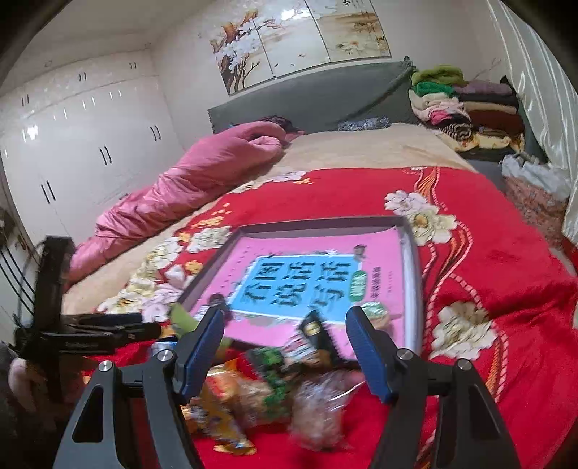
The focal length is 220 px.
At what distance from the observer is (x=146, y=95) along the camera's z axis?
1.91 meters

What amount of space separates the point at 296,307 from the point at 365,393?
0.434 feet

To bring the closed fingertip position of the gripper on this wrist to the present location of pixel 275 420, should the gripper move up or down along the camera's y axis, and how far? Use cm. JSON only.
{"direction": "down", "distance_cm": 10.4}

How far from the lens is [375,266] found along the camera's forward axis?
27.1 centimetres

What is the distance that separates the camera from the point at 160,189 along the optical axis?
29.15 inches

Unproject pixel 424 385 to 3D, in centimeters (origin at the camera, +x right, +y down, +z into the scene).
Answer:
(4.6, 4.5, 5.4)

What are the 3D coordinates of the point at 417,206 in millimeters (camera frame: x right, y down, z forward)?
(255, -91, 374)

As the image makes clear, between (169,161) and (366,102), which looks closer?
(366,102)

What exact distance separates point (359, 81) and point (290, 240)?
75.79 inches

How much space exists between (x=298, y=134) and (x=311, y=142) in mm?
650

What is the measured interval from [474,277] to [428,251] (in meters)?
0.08

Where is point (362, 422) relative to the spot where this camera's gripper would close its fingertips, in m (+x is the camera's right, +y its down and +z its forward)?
(0.060, 0.101, 0.003)

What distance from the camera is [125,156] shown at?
1.86 metres

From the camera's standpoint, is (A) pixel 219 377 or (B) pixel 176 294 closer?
(A) pixel 219 377

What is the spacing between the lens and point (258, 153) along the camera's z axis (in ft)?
2.96

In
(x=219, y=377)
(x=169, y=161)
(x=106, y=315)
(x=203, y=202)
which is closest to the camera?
(x=219, y=377)

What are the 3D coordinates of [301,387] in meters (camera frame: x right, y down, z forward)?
(0.011, 0.101, 0.144)

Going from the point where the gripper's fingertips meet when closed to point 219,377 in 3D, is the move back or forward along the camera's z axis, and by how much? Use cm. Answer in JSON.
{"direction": "forward", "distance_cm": 5.0}

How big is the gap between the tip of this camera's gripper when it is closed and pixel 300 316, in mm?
123

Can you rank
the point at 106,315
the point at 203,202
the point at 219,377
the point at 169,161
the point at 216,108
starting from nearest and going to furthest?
the point at 219,377, the point at 106,315, the point at 203,202, the point at 216,108, the point at 169,161

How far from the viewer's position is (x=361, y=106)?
154.3 cm

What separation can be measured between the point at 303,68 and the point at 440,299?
2.37m

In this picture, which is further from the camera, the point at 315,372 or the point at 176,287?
the point at 176,287

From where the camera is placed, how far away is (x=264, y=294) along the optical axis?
0.29 m

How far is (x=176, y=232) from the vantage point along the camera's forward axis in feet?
1.72

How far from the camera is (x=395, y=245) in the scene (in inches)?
11.20

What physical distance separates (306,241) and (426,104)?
1.58 meters
